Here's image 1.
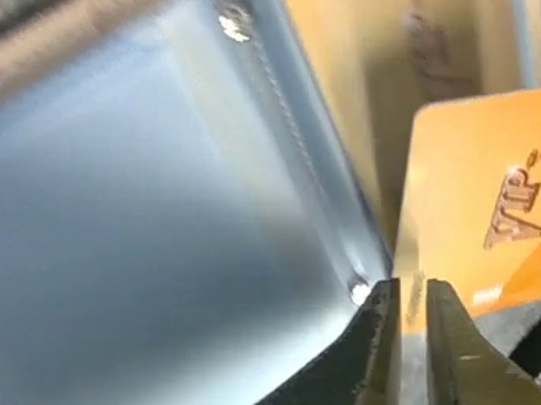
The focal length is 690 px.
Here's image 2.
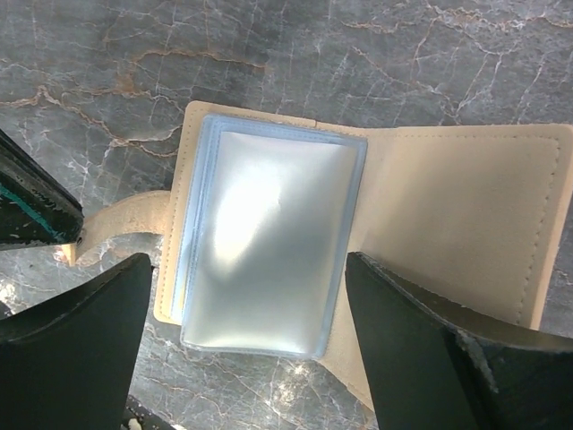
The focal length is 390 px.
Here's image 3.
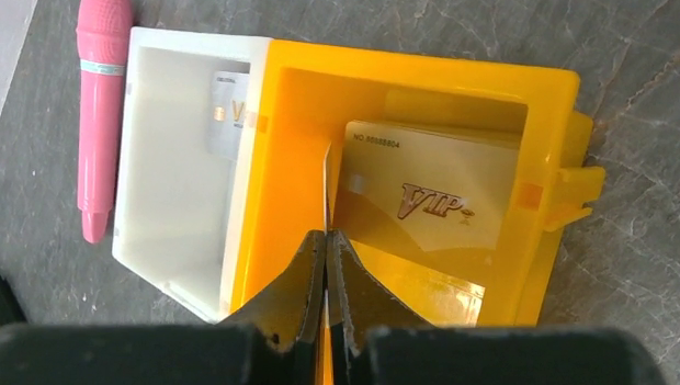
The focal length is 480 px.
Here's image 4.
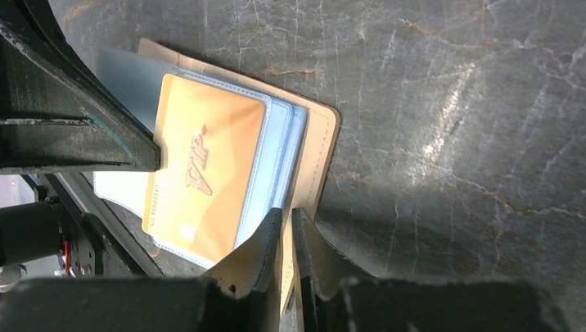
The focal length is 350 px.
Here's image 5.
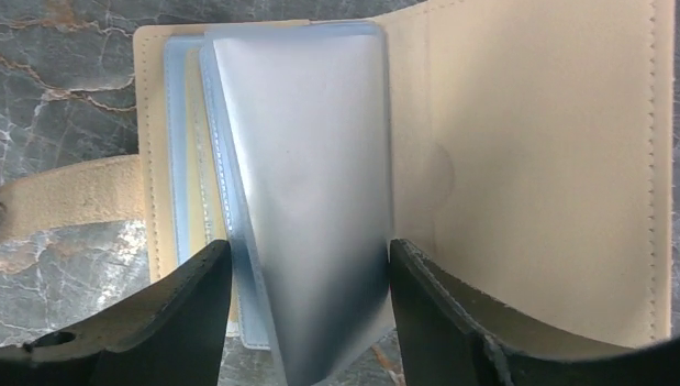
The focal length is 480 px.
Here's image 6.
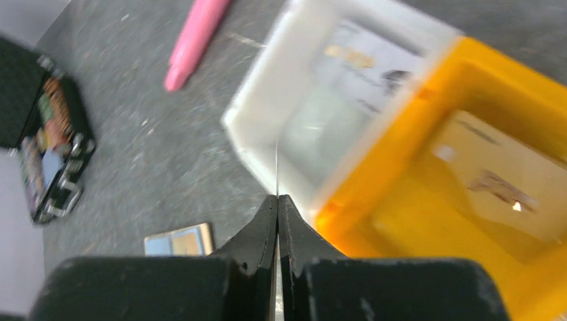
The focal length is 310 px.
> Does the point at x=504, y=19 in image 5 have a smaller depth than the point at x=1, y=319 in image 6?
Yes.
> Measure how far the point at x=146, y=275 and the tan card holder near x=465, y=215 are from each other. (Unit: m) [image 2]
0.106
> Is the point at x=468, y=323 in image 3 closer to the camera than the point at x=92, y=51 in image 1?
No.
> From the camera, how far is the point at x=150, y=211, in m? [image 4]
0.187
